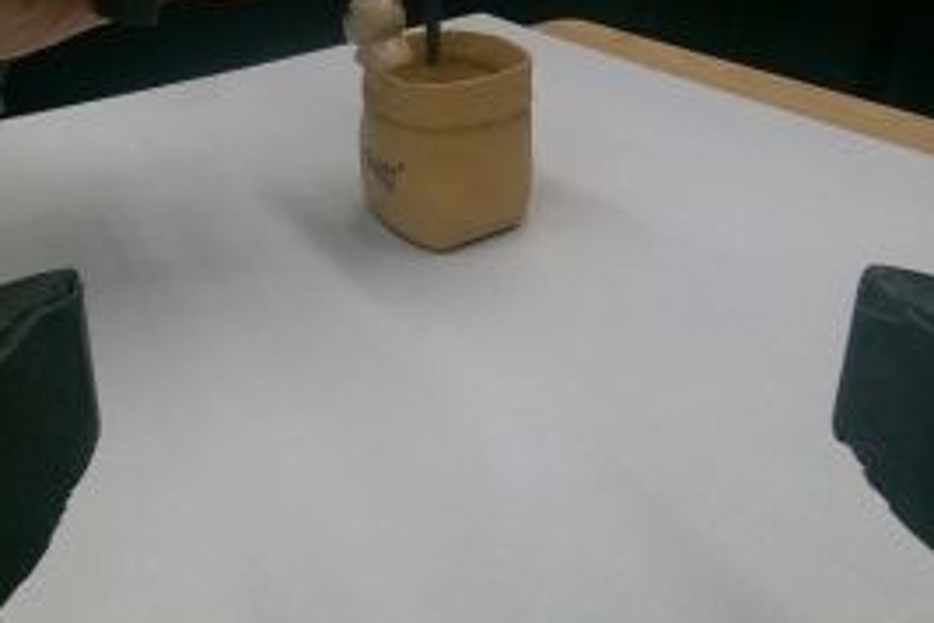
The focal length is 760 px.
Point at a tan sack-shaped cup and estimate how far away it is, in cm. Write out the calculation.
Location: (442, 127)
Opposite edges: (362, 141), (529, 141)
Span in pixels = 529 - 362 = 167 px
Real span ≈ 7.2 cm
Depth = focal length × real span / span in pixels = 760 × 7.2 / 167 = 32.8 cm
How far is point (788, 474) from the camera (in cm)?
21.8
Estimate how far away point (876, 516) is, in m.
0.204
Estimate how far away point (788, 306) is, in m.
0.285
